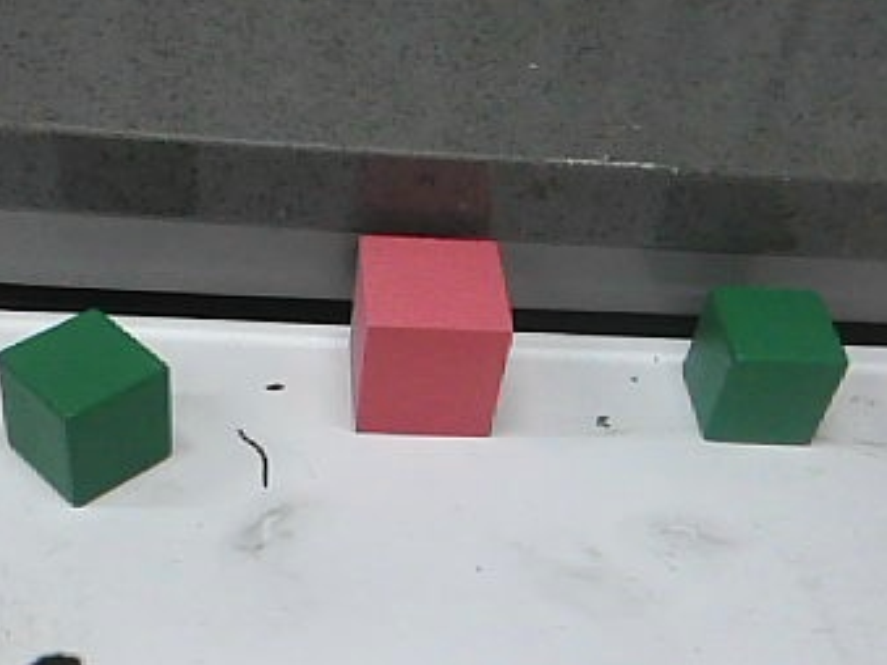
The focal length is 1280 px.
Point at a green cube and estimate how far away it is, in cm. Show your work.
Position in the image: (85, 391)
Endpoints: (49, 327), (126, 479)
Size in the image = √((126 - 49)² + (479 - 327)²) = 170 px
Actual size ≈ 6.6 cm
Distance = focal length × actual size / size in the image = 1280 × 6.6 / 170 = 49.7 cm
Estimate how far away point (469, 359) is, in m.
0.52
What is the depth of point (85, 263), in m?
0.57
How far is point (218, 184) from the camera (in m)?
0.54
